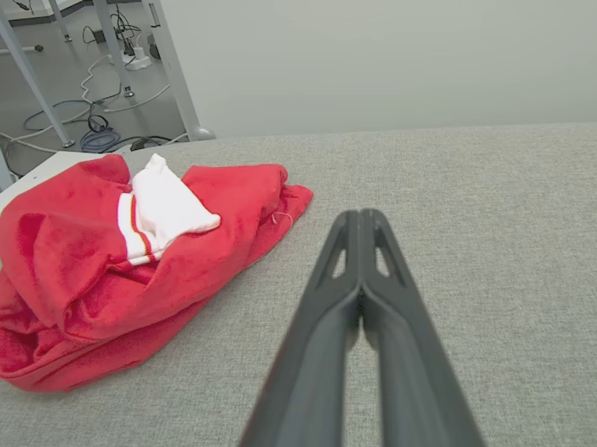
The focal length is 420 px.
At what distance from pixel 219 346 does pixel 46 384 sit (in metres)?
0.093

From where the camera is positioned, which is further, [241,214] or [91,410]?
[241,214]

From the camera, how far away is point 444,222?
308 millimetres

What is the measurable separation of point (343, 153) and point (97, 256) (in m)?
0.242

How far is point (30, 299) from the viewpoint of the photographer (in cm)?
23.1

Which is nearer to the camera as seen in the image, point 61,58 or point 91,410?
point 91,410

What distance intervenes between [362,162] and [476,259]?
155 millimetres

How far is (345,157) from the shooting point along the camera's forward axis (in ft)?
1.332

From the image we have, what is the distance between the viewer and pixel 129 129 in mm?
1402

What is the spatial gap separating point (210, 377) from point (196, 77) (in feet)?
1.868

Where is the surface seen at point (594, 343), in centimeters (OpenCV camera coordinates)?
(16.5, 6.8, 22.1)

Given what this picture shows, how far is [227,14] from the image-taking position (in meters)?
0.614

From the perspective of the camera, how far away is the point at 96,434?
24.1 centimetres

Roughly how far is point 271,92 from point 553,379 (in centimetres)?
59.2

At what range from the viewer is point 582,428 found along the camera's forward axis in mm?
194

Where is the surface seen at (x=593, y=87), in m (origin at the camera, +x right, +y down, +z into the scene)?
(0.445, -0.206, 0.575)

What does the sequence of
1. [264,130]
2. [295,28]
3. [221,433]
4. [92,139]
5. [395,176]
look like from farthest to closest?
[92,139] → [264,130] → [295,28] → [395,176] → [221,433]

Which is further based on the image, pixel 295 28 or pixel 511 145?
pixel 295 28

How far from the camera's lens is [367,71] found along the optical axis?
0.632 meters

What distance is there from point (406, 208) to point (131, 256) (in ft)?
0.652

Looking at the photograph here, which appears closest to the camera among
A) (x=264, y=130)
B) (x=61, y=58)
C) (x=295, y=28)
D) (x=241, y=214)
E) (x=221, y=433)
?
(x=221, y=433)

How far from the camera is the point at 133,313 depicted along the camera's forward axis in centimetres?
23.3

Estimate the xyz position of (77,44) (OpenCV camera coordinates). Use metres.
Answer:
(-1.176, -0.958, 2.272)
